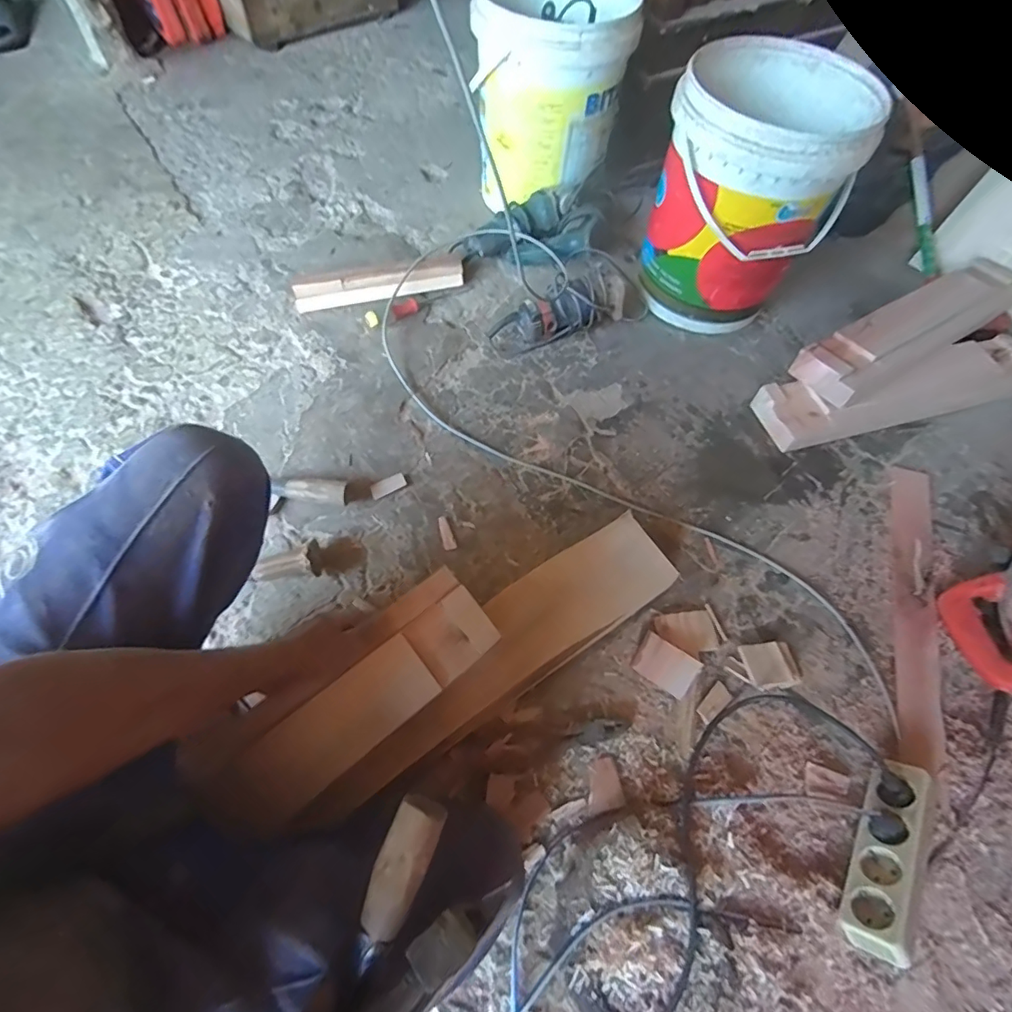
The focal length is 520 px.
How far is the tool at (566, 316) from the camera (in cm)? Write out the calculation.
Edges: (490, 343), (626, 280)
True size across the line of sight ~ 28.4 cm
Size in the image = sqrt((626 - 490)**2 + (343 - 280)**2) = 150 px
Depth = focal length * true size / size in the image = 520 * 28.4 / 150 = 98.5 cm
